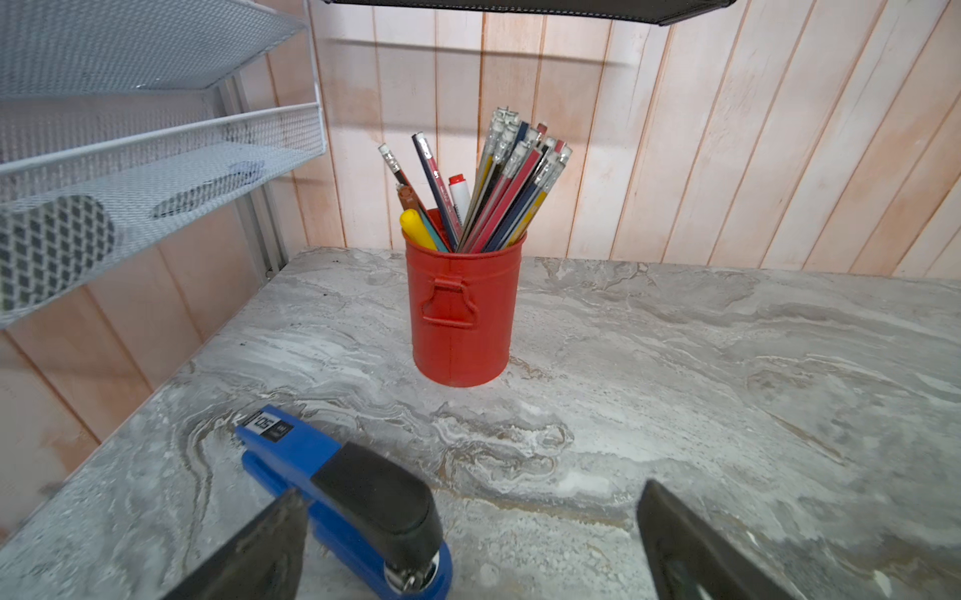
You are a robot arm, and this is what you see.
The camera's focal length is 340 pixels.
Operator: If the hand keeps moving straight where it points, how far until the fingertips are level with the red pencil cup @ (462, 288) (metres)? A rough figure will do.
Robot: Close to 0.14 metres.
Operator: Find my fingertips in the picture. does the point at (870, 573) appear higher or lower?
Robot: In the picture, the point at (870, 573) appears lower than the fingertips.
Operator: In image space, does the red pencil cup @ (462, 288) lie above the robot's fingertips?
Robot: Yes.
